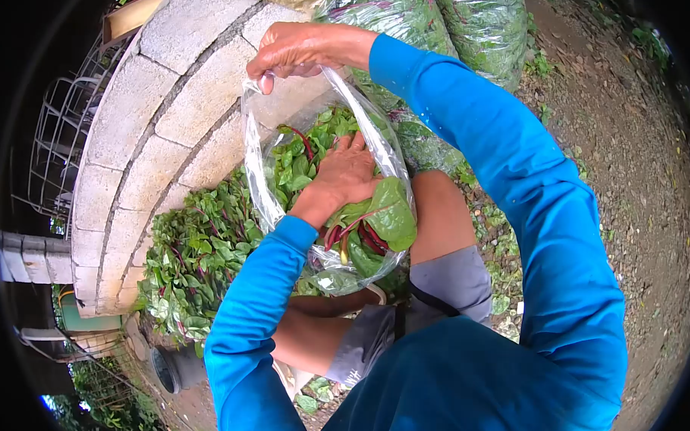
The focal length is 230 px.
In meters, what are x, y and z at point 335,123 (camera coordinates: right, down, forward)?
(-0.020, -0.175, 0.420)

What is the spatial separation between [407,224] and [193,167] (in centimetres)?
85.5

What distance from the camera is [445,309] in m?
0.434

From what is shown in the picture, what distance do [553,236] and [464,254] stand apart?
0.335 meters

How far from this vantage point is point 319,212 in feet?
0.938

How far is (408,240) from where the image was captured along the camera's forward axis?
27.8 centimetres

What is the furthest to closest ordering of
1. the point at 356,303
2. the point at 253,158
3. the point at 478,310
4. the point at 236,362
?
the point at 356,303 → the point at 478,310 → the point at 253,158 → the point at 236,362

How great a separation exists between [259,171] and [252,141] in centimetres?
5.0

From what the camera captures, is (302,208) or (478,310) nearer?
(302,208)

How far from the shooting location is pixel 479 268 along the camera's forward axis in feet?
1.472

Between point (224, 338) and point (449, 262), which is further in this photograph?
point (449, 262)

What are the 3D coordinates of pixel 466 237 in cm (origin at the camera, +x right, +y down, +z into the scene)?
(25.7, 4.5, 44.6)

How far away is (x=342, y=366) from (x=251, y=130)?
19.45 inches

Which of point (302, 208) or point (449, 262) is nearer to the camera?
point (302, 208)

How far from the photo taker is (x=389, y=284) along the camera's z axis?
759 millimetres

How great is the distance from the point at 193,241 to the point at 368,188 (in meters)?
0.743

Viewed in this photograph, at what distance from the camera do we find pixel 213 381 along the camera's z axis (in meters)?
0.182

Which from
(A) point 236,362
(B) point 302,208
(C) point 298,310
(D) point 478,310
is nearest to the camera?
(A) point 236,362

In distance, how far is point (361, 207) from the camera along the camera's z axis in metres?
0.331

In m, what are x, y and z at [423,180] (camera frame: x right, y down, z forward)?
(0.176, -0.079, 0.497)

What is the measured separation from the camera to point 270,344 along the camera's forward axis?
0.831 ft

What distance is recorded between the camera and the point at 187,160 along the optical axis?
0.711m

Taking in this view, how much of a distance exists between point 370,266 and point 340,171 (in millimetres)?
131
